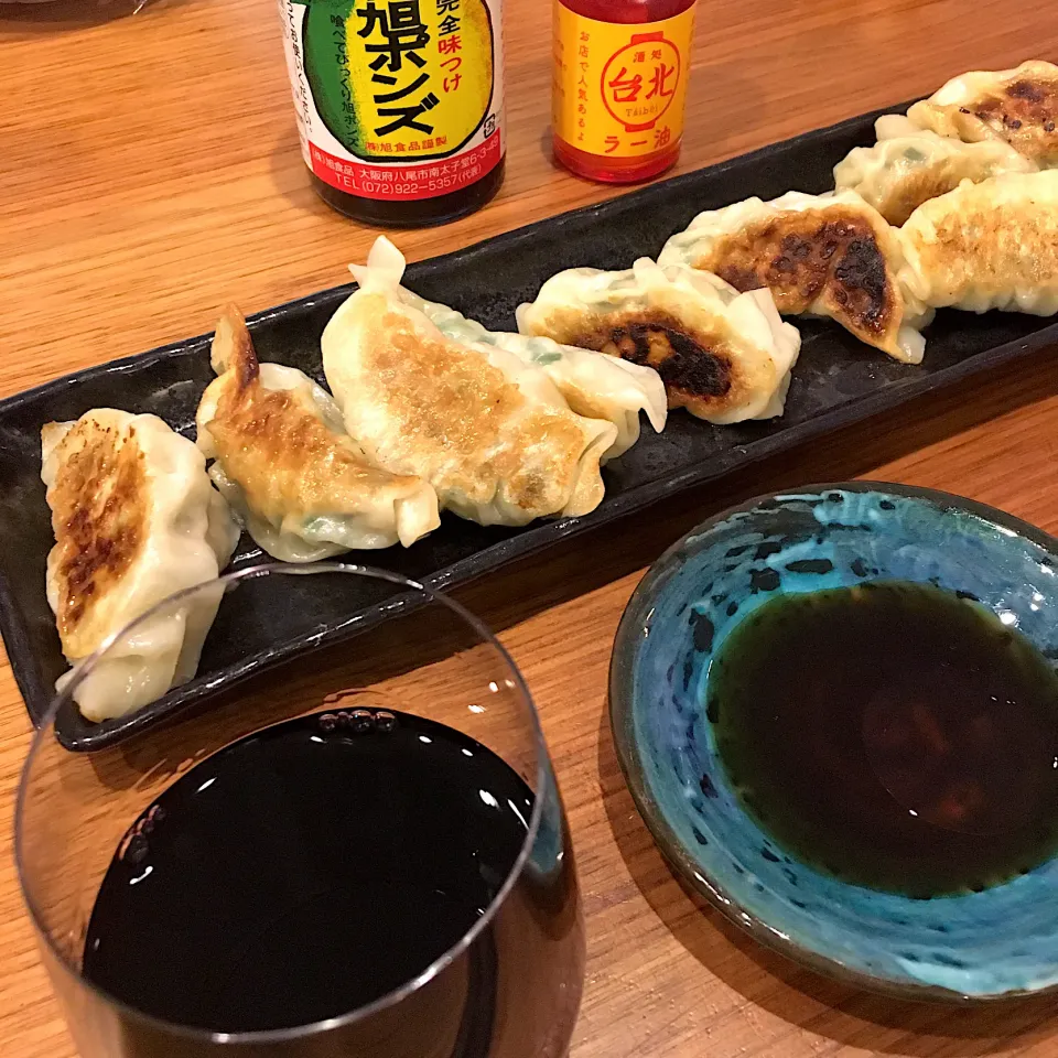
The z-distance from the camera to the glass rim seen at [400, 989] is eighteen centimetres.
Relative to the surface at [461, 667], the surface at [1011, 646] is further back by five centimetres.
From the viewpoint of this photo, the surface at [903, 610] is twenty-six centimetres away.
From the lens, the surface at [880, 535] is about twenty-seven centimetres away.
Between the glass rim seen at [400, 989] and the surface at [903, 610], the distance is twelve centimetres.
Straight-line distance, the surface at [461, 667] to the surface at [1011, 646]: ten centimetres.
